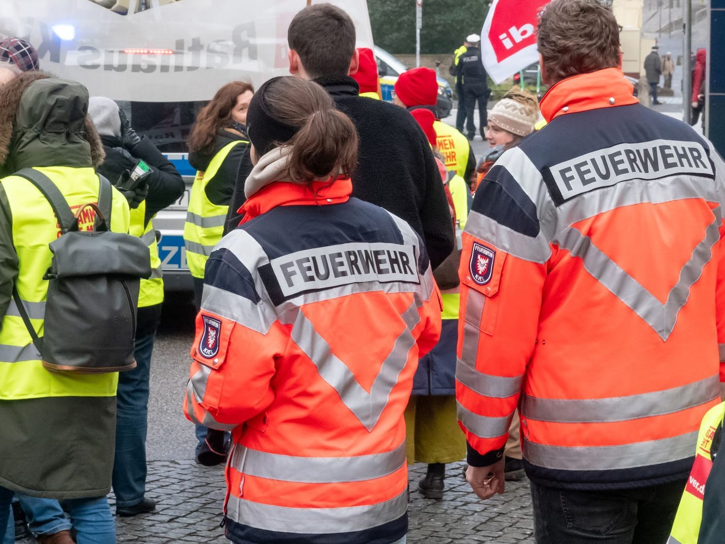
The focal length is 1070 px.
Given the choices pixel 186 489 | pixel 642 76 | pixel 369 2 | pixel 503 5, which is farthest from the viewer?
pixel 369 2

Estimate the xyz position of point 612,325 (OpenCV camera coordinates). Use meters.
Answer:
(0.62, 0.13, 2.69)

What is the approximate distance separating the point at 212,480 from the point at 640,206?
325 centimetres

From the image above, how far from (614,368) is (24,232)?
1.89 metres

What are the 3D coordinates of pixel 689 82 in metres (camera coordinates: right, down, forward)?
(2.82, -1.63, 9.31)

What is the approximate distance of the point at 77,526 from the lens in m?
3.67

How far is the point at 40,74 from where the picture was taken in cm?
377

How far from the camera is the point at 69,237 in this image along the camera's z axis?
340 centimetres

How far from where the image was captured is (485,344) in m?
2.77

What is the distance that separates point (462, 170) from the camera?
21.2 feet

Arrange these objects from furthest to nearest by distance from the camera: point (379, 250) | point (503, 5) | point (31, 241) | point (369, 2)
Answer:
point (369, 2), point (503, 5), point (31, 241), point (379, 250)

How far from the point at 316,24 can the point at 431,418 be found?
6.62 feet

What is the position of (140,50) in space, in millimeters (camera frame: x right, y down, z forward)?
(-1538, -1531, 7417)

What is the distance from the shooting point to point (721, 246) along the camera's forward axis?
288 centimetres

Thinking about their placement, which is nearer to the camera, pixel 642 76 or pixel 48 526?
pixel 48 526

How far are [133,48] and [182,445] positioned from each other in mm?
2955

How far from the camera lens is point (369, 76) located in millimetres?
4641

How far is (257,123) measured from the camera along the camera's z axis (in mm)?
2637

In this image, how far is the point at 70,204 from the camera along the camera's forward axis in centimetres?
354

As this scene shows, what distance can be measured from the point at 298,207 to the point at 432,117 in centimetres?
275

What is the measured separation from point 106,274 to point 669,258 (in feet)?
5.75

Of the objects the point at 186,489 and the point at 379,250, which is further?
the point at 186,489

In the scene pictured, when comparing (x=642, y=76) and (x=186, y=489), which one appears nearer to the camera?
(x=186, y=489)
